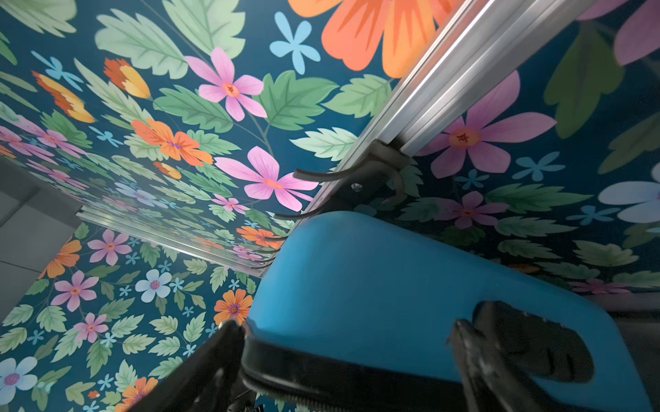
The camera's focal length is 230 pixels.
Estimate the camera's range to the spot at pixel <118, 346>. Give it in centimeters. No need to be exact.
Roughly 63 cm.
Depth-wise, the spot at pixel <341, 15> or the spot at pixel <152, 268>: which comes first?
The spot at pixel <341, 15> is nearer the lens.
How far off is the spot at pixel <88, 60> from whoever took this picture in centimeters? No need to be exact.
Looks like 19 cm.
quick check: the spot at pixel <346, 362> or the spot at pixel <128, 386> closer to cam?
The spot at pixel <346, 362> is in front.
For the log: distance between the spot at pixel <346, 362> and the spot at pixel <355, 294> in centimeters? No need to be exact.
Just about 3 cm.
How far away from the viewer does the spot at pixel <355, 294> sit in centimeters? No need to be exact.
Its depth is about 12 cm.
So how far is the spot at pixel <128, 386> from the spot at pixel <118, 346> in centimeters? No need to be exact.
Approximately 10 cm.
